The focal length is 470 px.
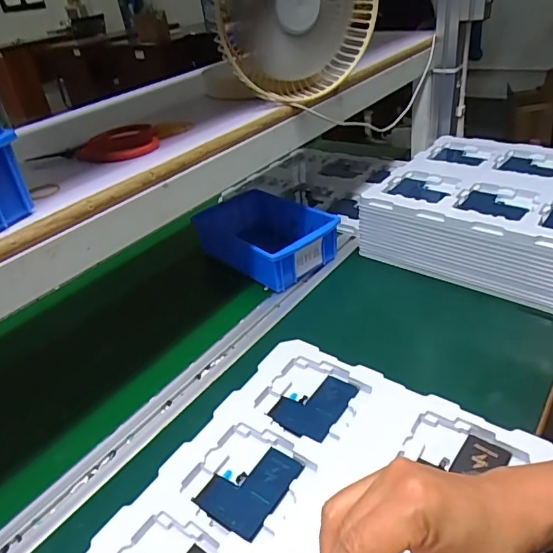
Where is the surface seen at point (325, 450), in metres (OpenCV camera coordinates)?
(0.042, 0.152, 0.409)

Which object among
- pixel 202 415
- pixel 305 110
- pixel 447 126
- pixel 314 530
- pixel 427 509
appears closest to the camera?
pixel 427 509

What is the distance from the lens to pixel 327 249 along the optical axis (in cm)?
67.6

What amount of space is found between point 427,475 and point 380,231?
1.408ft

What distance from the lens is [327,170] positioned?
955 mm

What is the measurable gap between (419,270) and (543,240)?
0.530 feet

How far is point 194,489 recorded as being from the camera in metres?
0.392

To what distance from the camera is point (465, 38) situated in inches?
31.58

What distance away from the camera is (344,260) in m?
0.691

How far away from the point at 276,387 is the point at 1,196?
11.59 inches

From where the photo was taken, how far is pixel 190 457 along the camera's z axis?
16.29 inches

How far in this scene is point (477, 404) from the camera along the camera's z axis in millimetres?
466

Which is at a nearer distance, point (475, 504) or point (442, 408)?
point (475, 504)

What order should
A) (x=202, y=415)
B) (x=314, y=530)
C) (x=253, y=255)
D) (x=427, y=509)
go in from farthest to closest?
(x=253, y=255) > (x=202, y=415) > (x=314, y=530) > (x=427, y=509)

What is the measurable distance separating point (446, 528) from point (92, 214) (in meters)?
0.340

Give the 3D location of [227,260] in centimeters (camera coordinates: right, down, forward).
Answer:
(-7.2, -2.4, 69.4)

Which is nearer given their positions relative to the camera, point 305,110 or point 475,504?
point 475,504

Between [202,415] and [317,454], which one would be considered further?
[202,415]

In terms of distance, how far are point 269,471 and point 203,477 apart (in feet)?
0.186

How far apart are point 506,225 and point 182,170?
36.7 centimetres

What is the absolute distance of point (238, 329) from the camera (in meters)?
0.588

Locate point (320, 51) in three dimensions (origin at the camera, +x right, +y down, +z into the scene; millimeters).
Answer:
(55, -279, 585)

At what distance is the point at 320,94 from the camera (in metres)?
0.573
